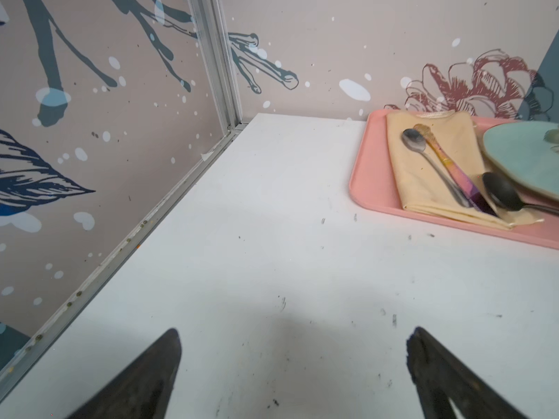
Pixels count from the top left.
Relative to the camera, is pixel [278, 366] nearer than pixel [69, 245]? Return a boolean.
true

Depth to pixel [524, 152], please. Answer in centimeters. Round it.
Estimated at 32 cm.

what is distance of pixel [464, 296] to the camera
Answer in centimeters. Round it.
Approximately 21 cm.

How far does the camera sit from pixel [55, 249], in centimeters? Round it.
Pixel [55, 249] sits about 28 cm away.

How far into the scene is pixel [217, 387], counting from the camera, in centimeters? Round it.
I'd estimate 18 cm.

